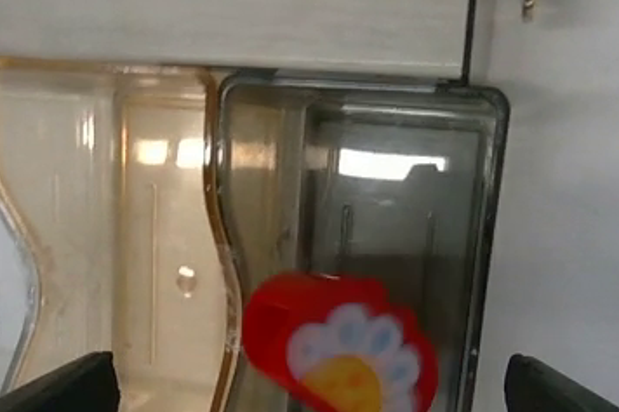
### If the dark-grey bin seen at (477, 305) must end up exactly halfway across the photo, which way does it travel, right or left?
left

### If a spotlight crossed the photo starting at the right edge, would it light the dark-grey bin seen at (477, 305) before or after lighting the centre?
before

